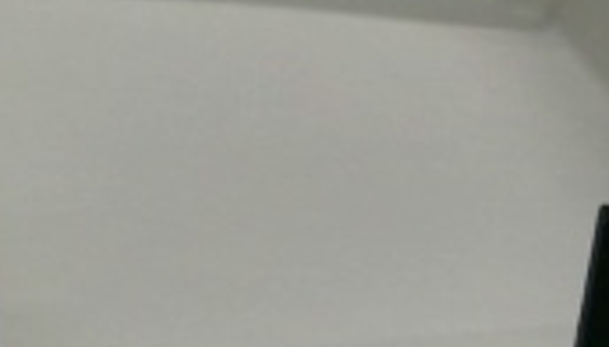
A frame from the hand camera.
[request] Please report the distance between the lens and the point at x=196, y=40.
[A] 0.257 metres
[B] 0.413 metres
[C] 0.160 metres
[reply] [A] 0.257 metres
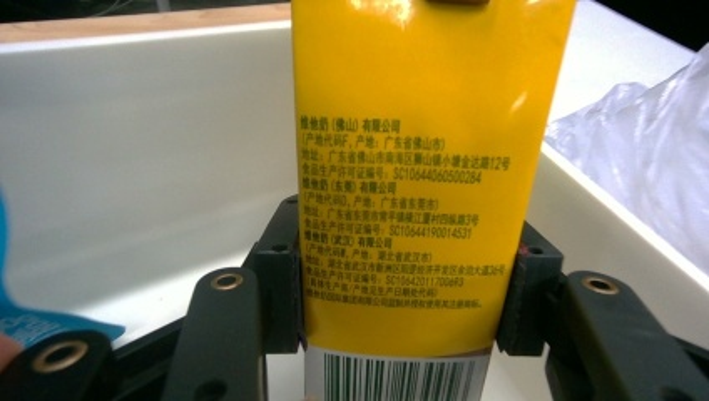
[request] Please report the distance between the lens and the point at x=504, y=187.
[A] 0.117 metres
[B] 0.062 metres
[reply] [B] 0.062 metres
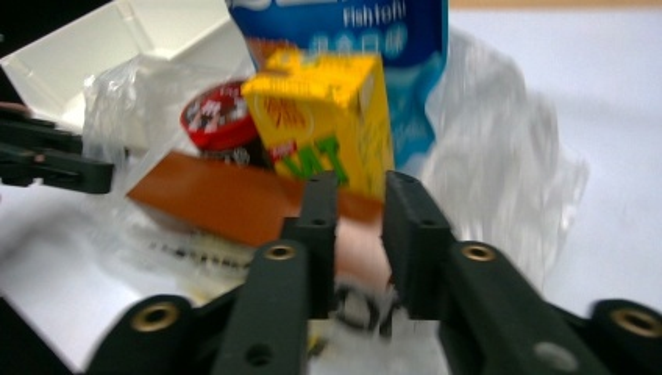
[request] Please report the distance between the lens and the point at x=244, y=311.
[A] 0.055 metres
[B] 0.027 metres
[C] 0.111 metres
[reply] [A] 0.055 metres
